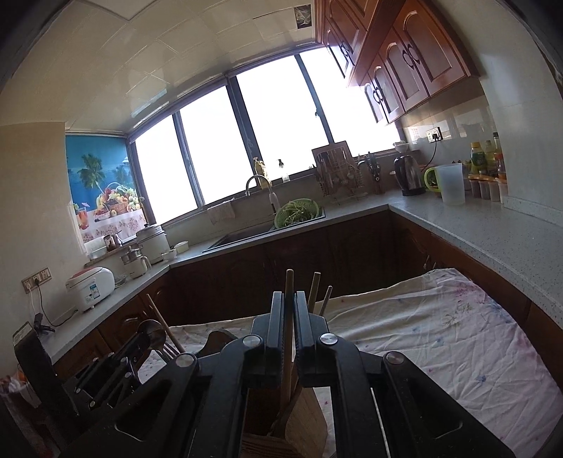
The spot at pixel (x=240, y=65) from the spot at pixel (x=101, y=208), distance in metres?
1.84
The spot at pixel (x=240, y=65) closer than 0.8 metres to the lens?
Nope.
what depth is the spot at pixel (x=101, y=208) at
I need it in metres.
1.42
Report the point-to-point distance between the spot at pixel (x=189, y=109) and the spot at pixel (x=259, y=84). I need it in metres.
0.75
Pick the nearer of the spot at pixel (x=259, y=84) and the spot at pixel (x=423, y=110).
spot at pixel (x=423, y=110)
